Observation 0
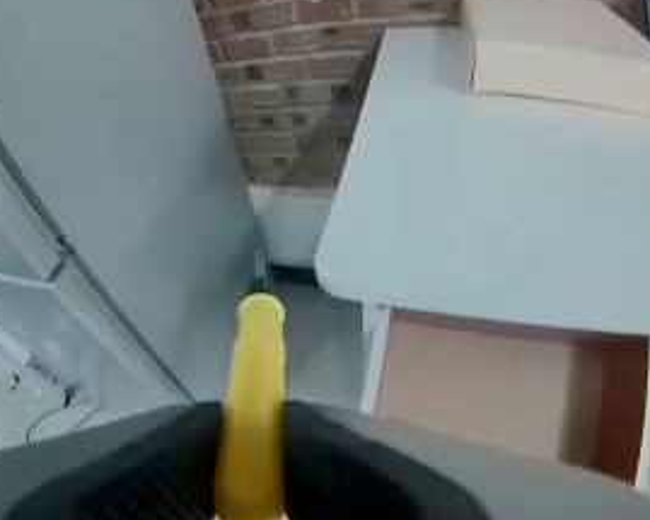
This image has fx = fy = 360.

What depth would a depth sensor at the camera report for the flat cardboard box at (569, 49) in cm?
33.6
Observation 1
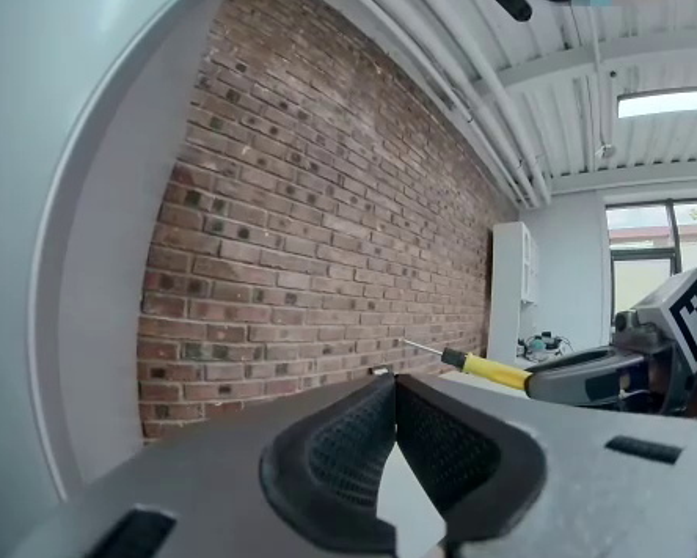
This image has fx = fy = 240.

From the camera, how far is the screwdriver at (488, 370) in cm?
18.7
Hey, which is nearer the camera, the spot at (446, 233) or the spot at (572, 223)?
spot at (446, 233)
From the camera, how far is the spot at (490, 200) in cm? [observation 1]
193.8
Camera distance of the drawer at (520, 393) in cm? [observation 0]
41.8
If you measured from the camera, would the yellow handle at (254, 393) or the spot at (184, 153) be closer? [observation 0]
yellow handle at (254, 393)
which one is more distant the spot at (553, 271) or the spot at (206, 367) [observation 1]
spot at (553, 271)
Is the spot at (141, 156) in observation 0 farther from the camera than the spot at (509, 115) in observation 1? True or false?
false
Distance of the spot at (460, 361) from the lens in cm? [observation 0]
44.2
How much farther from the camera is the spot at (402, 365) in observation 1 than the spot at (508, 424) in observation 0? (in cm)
74.7
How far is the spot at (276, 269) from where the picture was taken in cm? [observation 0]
117.3
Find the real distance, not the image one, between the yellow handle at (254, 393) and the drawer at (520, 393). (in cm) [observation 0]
41.1
